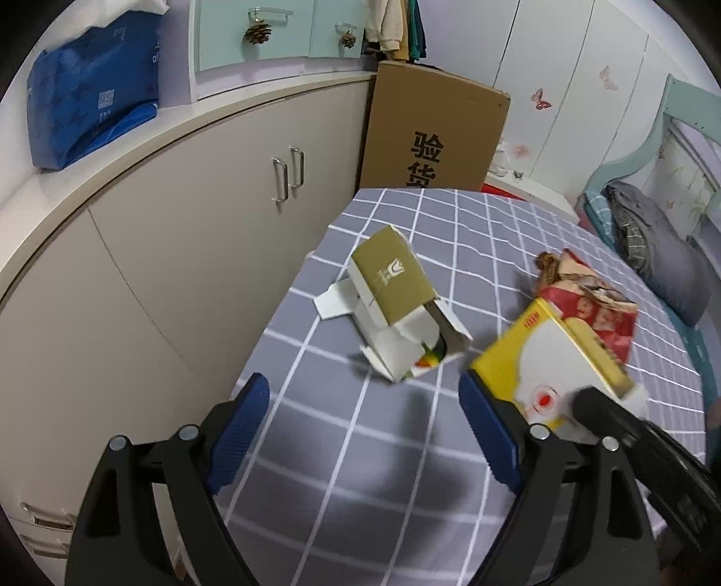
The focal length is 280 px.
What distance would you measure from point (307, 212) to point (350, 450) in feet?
2.204

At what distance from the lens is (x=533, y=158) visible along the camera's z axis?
1.248 m

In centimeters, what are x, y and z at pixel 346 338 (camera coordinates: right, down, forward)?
(-1.0, 2.1, 15.7)

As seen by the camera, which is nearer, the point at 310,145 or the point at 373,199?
the point at 373,199

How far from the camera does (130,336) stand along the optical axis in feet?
0.843

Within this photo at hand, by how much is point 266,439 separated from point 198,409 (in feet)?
1.496

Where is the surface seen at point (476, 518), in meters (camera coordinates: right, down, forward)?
(0.057, 0.109, 0.098)

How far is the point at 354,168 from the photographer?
3.150 feet

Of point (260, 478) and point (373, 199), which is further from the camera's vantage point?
point (373, 199)

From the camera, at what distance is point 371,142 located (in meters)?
0.876

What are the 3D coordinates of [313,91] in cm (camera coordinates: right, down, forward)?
(-10.7, -45.3, 46.4)

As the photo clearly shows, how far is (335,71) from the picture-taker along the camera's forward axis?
2.168ft

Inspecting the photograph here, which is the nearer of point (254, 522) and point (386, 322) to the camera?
point (254, 522)

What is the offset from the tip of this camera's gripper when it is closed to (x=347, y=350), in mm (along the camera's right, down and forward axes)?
(-9, -7, 22)

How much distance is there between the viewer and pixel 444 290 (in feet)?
0.627

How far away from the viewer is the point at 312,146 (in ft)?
1.913

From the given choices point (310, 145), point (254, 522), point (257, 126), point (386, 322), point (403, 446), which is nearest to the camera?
point (254, 522)

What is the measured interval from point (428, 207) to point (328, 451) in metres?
0.232

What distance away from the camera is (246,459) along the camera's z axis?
4.24 inches

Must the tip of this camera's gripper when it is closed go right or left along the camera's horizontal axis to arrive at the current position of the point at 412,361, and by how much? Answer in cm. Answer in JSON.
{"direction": "right", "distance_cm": 2.6}

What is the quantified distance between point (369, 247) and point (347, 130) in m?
0.766

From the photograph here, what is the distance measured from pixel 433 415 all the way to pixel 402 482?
4.0 cm

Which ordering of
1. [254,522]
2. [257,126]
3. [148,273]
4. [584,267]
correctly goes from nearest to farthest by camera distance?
[254,522] → [584,267] → [148,273] → [257,126]

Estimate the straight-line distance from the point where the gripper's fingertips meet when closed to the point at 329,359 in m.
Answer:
0.025

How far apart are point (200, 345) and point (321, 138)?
1.814 ft

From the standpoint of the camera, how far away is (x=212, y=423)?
7.5cm

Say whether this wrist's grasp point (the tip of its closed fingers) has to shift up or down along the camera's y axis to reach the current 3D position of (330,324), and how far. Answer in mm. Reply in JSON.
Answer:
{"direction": "up", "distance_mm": 21}
